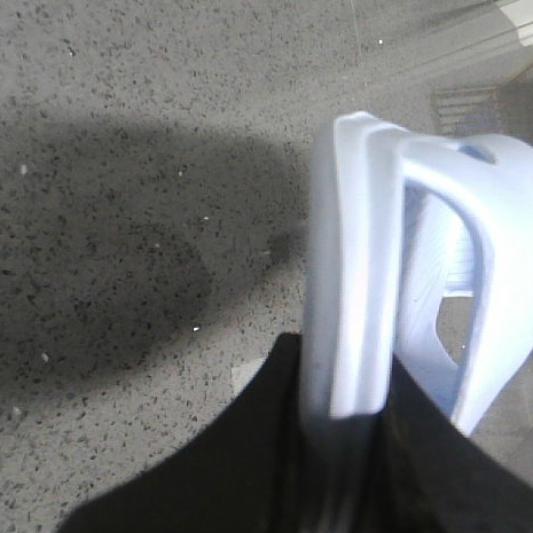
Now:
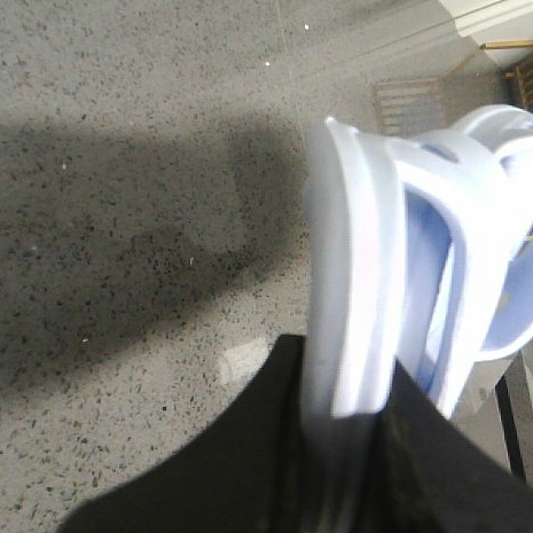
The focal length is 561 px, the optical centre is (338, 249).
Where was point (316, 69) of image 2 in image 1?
[386, 78]
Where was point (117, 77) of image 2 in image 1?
[216, 86]
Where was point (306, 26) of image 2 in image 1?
[380, 41]
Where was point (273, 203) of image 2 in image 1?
hidden
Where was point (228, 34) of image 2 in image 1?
[308, 47]
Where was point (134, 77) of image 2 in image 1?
[230, 86]
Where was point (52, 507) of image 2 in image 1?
hidden
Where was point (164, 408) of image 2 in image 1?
hidden
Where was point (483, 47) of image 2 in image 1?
out of view
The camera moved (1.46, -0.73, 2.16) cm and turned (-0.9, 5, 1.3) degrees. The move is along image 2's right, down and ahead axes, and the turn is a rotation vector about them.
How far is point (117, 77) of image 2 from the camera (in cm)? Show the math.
In image 1: (216, 86)
Lens distortion: small
Corrected for the turn = (216, 86) rotated by (0.9, -5, -1.3) degrees = (159, 76)
Shift in x = 159 − 117 = 42 px
Pixels from centre = 159 − 338 = -179 px
Depth = (focal length × move right − pixels from centre × move ahead) ÷ shift = (561 × 1.46 − (-179) × 2.16) ÷ 42 = (819.06 − (-386.64)) ÷ 42 = 1205.7 ÷ 42 = 28.7 cm
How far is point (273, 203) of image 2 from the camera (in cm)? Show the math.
In image 1: hidden, so can't triangulate
Depth by eye ≈ 40.5 cm
